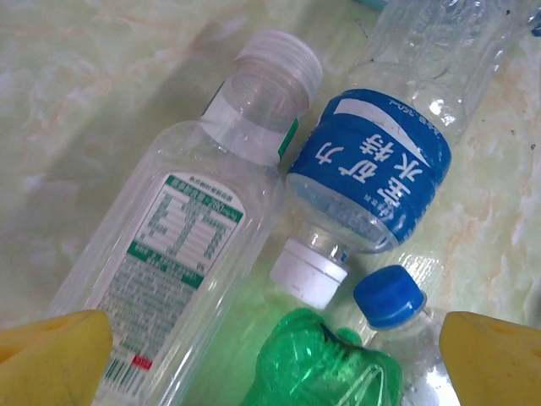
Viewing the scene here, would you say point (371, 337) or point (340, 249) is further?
point (371, 337)

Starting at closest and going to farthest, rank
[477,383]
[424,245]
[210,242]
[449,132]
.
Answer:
[477,383], [210,242], [449,132], [424,245]

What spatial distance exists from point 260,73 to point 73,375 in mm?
120

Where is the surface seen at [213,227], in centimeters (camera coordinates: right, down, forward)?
(-2.0, 0.9, 11.4)

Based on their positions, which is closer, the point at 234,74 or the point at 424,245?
the point at 234,74

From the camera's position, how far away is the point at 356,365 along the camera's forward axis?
0.419ft

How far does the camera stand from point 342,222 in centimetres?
13.5

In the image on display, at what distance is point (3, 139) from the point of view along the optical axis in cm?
15.6

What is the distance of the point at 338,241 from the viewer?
5.58 inches

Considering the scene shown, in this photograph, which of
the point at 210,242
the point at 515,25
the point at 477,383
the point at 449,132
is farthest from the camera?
the point at 515,25

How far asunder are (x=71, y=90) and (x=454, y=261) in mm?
234

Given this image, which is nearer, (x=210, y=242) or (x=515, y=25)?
(x=210, y=242)

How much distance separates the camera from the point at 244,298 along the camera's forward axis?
17.4 cm

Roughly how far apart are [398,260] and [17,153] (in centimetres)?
20.8

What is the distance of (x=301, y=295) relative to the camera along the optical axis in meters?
0.139

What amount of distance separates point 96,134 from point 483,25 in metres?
0.190

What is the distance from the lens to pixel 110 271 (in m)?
0.108

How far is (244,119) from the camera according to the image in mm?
132

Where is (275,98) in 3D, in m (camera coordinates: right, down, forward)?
(0.002, -0.043, 0.137)

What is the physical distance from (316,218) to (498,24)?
4.86 inches

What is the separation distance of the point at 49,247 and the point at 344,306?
0.505 feet

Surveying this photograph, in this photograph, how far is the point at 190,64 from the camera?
177 millimetres

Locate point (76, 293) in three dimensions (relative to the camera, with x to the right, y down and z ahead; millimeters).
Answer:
(-63, 30, 107)
